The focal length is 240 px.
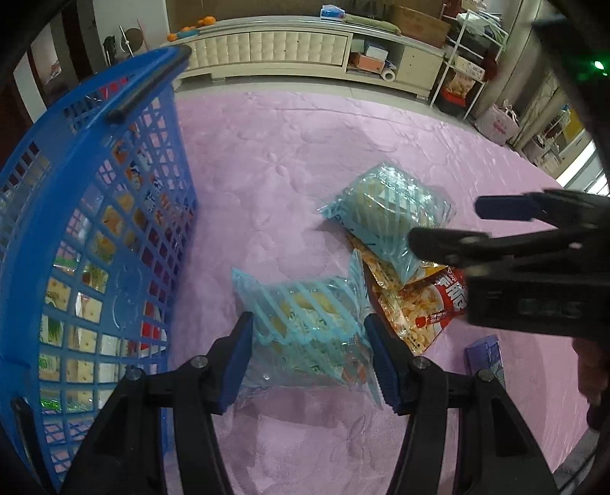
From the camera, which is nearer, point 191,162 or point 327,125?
point 191,162

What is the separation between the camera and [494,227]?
0.623 ft

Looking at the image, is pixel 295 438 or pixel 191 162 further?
pixel 191 162

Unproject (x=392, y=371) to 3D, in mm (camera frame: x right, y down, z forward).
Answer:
(29, 41, 71)

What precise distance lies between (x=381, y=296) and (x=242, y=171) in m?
0.146

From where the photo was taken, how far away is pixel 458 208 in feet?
0.625

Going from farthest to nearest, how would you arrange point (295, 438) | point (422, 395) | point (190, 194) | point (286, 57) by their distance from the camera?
point (286, 57) > point (190, 194) > point (295, 438) > point (422, 395)

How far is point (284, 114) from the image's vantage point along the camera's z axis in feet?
0.737

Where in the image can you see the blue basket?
(95, 213)

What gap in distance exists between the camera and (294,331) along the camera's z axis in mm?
100

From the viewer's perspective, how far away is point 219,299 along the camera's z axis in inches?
5.37

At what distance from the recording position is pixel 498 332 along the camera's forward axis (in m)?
0.142

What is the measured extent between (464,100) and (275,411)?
66.68 inches

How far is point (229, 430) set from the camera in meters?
0.103

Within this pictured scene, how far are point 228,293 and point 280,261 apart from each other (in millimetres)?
40

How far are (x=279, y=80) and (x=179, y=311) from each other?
1.367 metres

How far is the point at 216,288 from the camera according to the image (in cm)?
13.9

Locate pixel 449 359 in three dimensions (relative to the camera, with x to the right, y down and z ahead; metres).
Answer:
(0.099, 0.073, 0.132)
